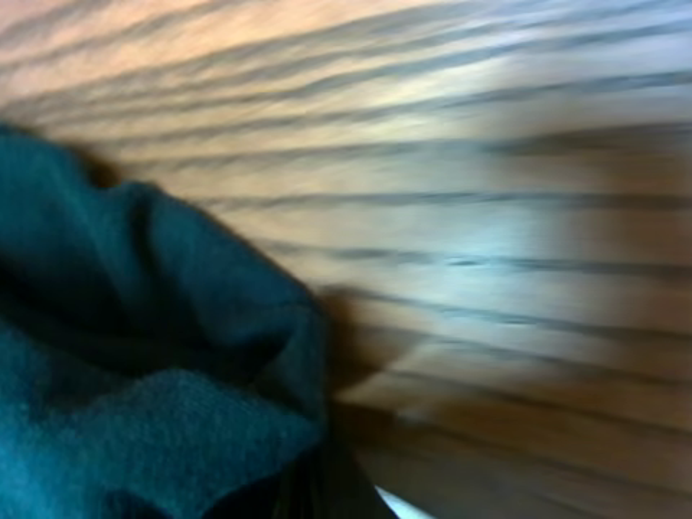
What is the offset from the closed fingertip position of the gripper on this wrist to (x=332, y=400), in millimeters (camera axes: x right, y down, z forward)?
(6, -5, 2)

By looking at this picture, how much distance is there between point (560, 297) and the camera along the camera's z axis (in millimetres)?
78

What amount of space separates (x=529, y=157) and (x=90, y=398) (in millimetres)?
93

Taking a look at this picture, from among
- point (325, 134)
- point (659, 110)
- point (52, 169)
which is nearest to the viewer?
point (659, 110)

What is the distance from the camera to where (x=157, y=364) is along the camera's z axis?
0.333 ft

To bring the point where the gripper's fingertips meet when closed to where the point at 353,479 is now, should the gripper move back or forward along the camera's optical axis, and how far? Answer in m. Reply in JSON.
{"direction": "back", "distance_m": 0.032}

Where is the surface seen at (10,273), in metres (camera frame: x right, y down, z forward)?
(-0.087, 0.004, 0.113)

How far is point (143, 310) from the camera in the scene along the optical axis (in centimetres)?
10.6

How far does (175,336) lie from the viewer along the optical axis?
0.105m

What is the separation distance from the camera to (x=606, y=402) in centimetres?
7.7

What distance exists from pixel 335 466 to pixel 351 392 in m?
0.029

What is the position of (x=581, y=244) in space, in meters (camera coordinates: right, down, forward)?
(0.036, -0.002, 0.076)

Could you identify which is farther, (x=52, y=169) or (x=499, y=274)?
(x=52, y=169)

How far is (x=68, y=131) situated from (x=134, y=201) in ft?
0.115

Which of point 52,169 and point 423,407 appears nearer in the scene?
point 423,407

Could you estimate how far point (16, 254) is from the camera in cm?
11.3

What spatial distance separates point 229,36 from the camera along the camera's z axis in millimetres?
96

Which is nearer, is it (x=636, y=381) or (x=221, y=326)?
(x=636, y=381)

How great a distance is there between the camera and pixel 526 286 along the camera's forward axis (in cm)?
8.0

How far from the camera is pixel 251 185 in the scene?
0.322 ft

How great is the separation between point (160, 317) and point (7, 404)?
0.034 m

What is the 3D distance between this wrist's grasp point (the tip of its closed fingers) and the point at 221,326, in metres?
0.027

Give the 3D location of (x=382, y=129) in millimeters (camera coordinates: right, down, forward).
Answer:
(6, -24, 86)

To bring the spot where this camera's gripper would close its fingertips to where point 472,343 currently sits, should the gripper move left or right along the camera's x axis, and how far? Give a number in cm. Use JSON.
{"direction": "right", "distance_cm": 3.1}

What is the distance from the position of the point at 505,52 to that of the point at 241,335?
71 millimetres

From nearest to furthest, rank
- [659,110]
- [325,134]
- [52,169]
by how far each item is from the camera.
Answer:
[659,110]
[325,134]
[52,169]
